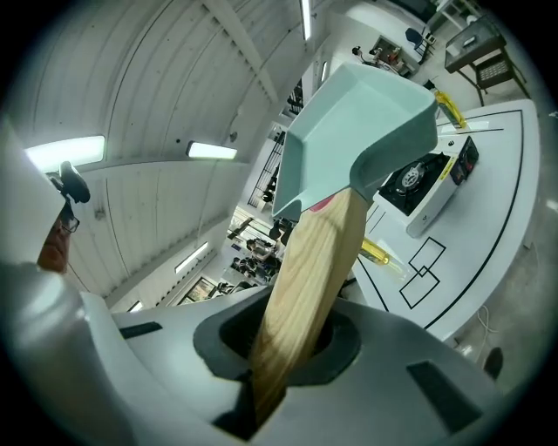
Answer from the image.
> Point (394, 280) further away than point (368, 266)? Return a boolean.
False
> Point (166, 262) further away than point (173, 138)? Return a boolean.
True
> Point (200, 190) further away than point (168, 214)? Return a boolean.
True
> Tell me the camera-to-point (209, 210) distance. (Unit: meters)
3.33 m
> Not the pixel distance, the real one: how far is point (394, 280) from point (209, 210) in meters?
3.81 m
